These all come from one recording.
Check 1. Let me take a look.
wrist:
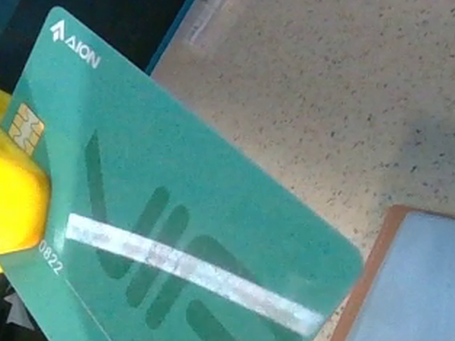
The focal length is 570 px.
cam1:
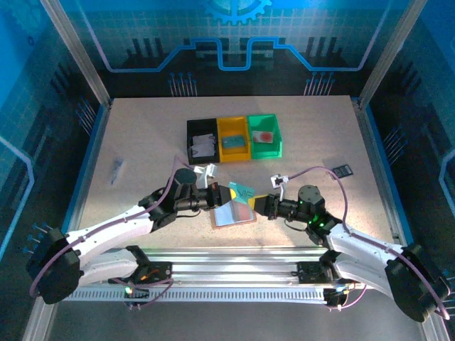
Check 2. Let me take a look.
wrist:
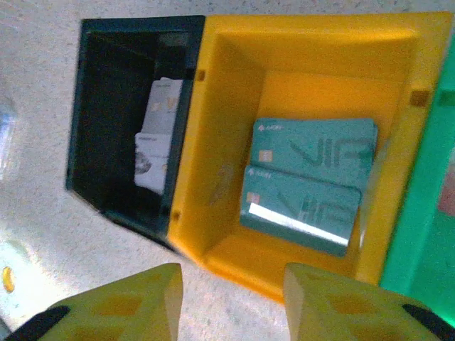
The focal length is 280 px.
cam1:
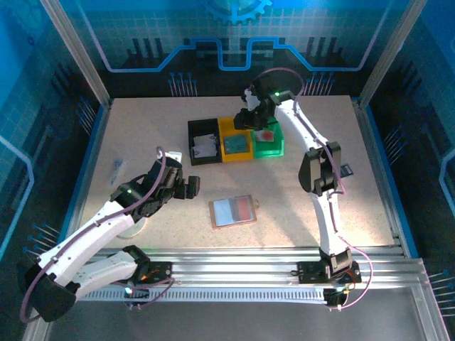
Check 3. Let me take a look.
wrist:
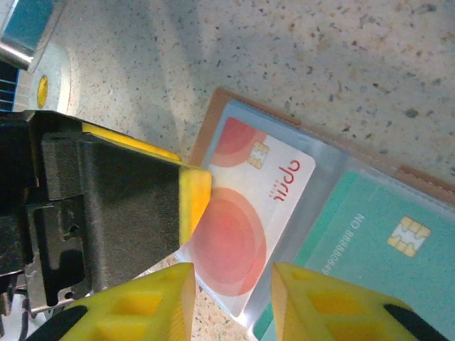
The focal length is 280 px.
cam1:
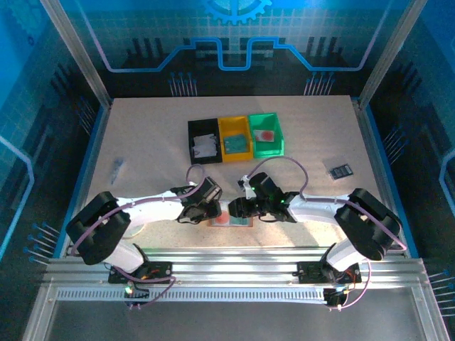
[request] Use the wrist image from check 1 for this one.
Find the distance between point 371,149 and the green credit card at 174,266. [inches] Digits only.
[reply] 9.7
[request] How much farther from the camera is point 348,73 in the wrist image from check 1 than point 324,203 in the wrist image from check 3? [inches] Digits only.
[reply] 10.4
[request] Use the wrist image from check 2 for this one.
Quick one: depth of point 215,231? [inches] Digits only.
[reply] 8.6
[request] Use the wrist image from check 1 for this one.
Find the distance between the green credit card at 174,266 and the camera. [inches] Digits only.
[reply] 3.5
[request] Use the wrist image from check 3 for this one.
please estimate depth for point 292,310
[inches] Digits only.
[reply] 2.5
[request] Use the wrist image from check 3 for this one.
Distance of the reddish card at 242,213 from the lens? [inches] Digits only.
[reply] 5.3
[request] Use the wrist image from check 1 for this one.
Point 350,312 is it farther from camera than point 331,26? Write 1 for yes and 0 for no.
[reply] 0
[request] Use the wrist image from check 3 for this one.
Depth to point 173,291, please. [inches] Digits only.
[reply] 2.7
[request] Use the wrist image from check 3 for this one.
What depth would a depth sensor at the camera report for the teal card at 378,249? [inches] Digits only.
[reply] 3.7
